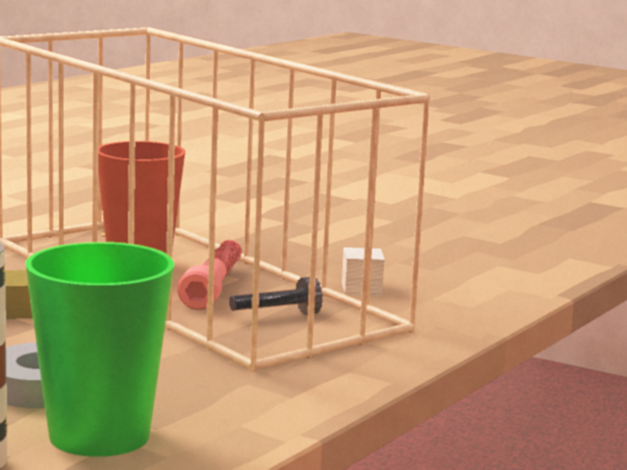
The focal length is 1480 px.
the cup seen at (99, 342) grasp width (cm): 7.1
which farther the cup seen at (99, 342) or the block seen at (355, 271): block
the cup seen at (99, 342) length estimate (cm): 13.0
